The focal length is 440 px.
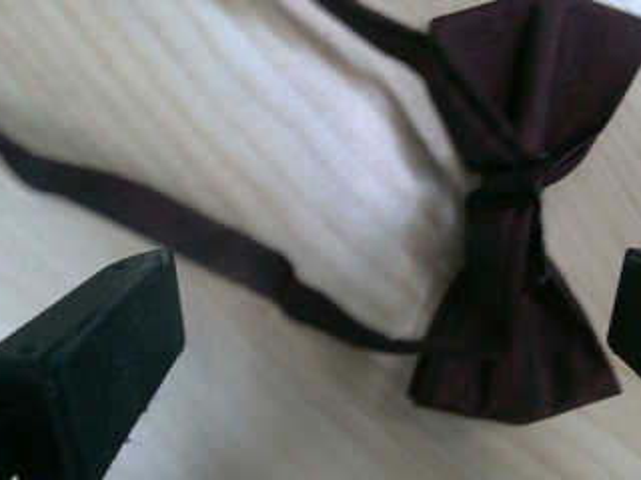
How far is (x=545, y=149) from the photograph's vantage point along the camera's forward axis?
104 millimetres

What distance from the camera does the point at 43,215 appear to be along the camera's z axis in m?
0.118

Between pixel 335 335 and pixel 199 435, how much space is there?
4.7 cm

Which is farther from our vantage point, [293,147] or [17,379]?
[293,147]

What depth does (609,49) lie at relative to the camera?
0.351 feet

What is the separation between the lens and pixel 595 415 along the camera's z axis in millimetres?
139

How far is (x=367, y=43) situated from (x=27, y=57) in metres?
0.087

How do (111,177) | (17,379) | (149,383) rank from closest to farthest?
(17,379) → (149,383) → (111,177)

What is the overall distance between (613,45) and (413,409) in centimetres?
11.7

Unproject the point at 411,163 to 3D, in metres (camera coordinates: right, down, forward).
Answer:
(0.027, -0.023, 0.126)

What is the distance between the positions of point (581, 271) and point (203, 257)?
0.385 feet

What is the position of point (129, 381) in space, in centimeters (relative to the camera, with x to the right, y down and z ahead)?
(-3.1, 2.3, 7.5)

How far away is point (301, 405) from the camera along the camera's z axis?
0.128 m

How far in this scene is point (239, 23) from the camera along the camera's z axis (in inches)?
4.69

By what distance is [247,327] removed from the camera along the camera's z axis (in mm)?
125

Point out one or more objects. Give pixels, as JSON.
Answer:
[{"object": "bow tie", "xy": [521, 213]}]

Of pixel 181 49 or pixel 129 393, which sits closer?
pixel 129 393

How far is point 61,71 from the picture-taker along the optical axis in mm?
116
